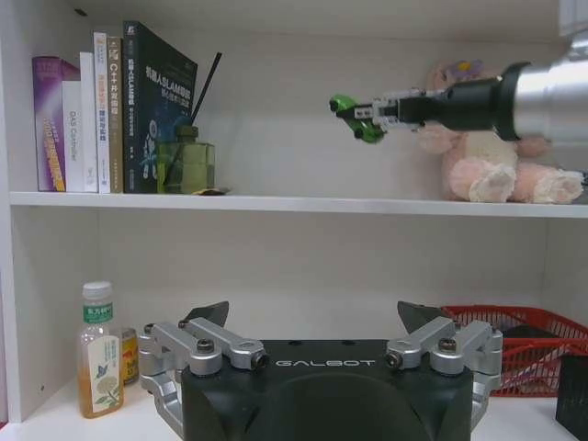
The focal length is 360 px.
Question: Measure the straight-line distance from the pink teddy bear located at x=482, y=170 to the bottle located at x=98, y=342.
(A) 64.3 cm
(B) 15.5 cm
(C) 24.9 cm
(D) 40.1 cm
Answer: (A) 64.3 cm

Question: What size is the bottle located at x=98, y=342 along its longest edge?
(A) 36.5 cm
(B) 20.6 cm
Answer: (B) 20.6 cm

